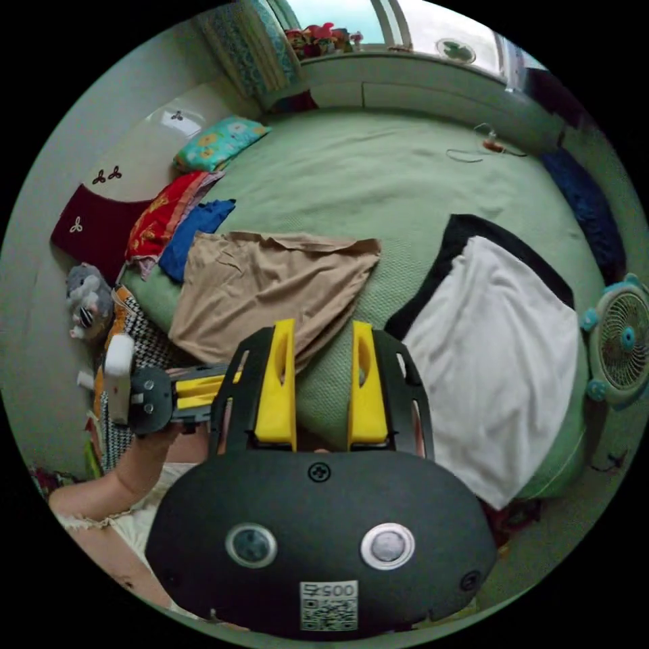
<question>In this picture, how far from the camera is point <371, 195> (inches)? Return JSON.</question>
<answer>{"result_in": 16.7}</answer>
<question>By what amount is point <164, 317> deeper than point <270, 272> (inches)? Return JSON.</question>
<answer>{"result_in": 4.8}</answer>
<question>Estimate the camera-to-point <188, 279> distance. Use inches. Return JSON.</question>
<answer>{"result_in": 19.7}</answer>
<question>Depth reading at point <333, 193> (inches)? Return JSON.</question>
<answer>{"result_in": 17.9}</answer>
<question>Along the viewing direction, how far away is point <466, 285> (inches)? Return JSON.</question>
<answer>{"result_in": 7.0}</answer>
